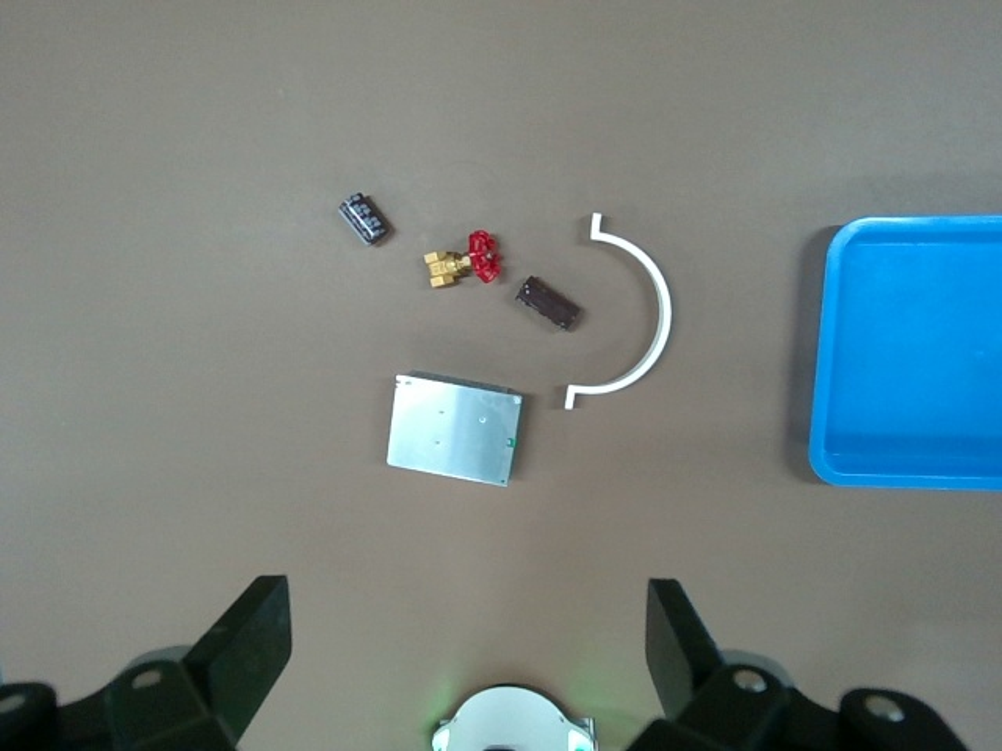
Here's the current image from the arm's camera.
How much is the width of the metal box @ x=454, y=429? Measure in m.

0.129 m

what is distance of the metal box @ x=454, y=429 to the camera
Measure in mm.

625 mm

